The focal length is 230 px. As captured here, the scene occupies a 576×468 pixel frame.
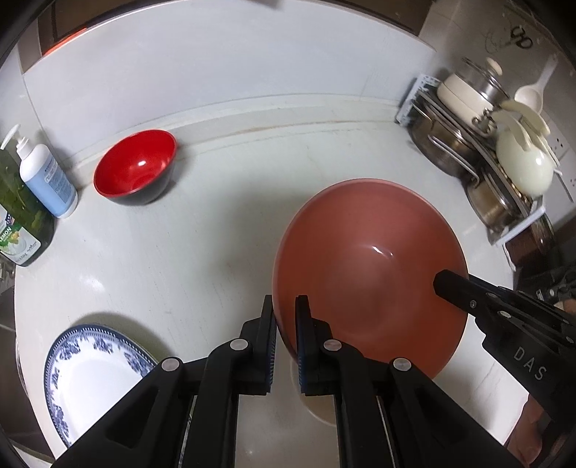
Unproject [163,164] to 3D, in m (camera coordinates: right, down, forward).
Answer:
(-0.169, -0.097, 0.264)

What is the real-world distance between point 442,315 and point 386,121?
0.51 meters

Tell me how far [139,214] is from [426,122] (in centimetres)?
56.6

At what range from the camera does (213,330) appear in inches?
7.98

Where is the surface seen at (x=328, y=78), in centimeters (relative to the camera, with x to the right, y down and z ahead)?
(7.2, -28.1, 32.9)

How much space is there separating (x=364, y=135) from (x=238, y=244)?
34.2 centimetres

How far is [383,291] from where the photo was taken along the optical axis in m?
0.14

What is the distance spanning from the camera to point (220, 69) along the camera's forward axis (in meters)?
0.25

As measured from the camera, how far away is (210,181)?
0.960 ft

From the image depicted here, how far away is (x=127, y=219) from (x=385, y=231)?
29.8 centimetres

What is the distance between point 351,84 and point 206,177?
1.070 feet

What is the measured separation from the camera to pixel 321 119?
397mm

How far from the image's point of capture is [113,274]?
20.7cm

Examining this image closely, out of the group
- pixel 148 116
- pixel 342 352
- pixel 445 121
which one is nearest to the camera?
pixel 342 352

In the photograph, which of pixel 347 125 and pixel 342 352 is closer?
pixel 342 352

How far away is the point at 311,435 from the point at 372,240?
204 mm

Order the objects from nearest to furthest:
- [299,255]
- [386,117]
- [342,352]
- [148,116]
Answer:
1. [342,352]
2. [299,255]
3. [148,116]
4. [386,117]

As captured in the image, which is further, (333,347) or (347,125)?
(347,125)

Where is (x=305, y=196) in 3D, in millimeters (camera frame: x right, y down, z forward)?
(24, -51, 304)

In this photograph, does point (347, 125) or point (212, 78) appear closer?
point (212, 78)

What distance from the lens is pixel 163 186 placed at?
0.24m

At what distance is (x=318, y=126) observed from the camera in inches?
15.62

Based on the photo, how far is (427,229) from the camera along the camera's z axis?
131mm
